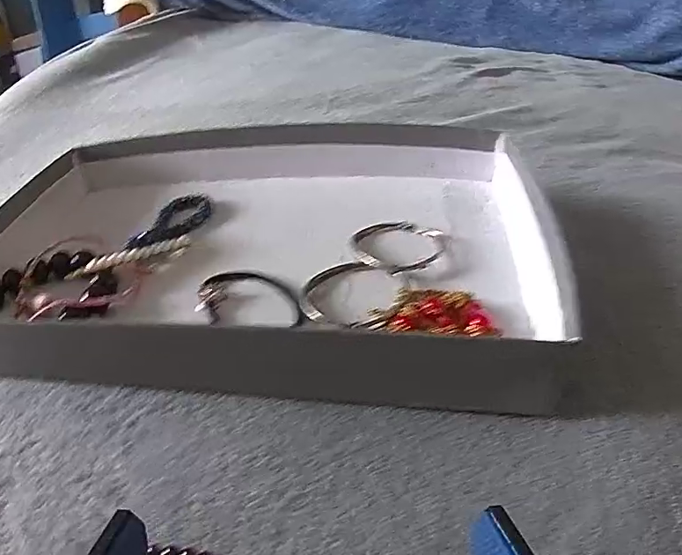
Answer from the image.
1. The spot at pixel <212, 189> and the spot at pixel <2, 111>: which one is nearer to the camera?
The spot at pixel <212, 189>.
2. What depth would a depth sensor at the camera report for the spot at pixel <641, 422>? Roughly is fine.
About 18 cm.
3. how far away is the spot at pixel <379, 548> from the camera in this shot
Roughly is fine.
About 15 cm.
